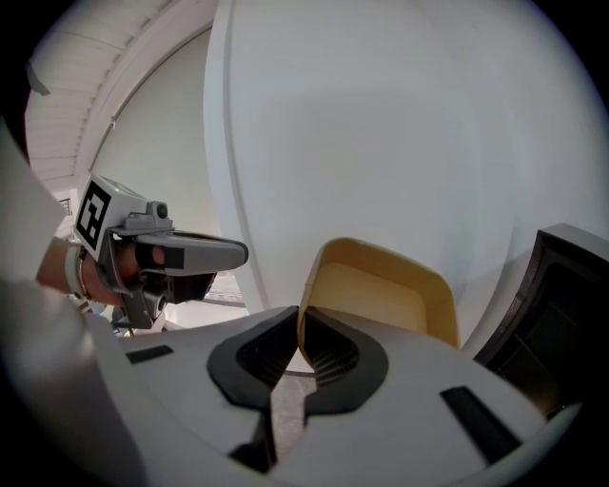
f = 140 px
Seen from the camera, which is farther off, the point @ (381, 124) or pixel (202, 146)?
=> pixel (202, 146)
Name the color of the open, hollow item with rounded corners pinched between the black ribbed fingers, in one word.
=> Yellow
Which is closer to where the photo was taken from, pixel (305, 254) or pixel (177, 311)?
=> pixel (305, 254)
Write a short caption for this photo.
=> A gripper holds a yellow container while a second hand-held device reaches in from the left.
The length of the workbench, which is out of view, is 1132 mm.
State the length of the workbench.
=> The workbench is 1132 mm long.
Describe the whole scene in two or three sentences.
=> A wide fisheye view shows a gripper with black ribbed fingers holding a pale yellow container by its edge. On the left, a person's arm reaches in with another gripper device that carries a black and white square marker. A large plain white surface fills the background, and a dark object sits at the right.
